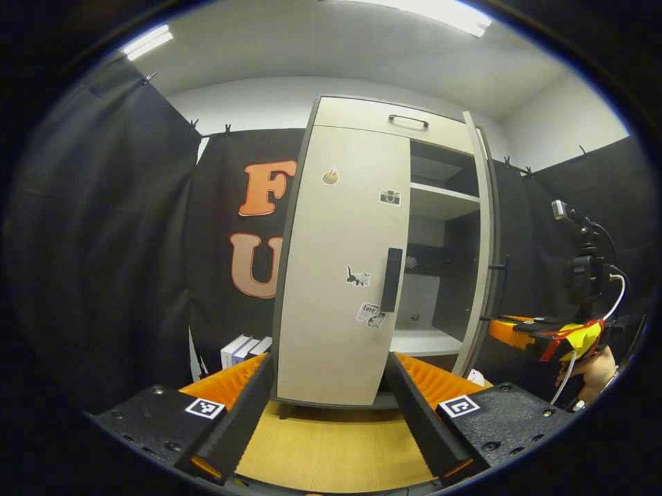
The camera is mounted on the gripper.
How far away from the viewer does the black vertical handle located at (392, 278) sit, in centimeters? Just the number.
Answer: 43.4
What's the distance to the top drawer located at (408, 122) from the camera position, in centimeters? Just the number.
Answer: 51.3
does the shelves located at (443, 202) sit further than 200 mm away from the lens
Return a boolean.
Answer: true
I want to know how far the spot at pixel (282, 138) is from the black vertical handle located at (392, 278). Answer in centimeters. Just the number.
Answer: 105.4
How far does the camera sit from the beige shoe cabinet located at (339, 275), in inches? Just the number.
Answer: 18.4
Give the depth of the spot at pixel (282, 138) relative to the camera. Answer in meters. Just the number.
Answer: 1.053
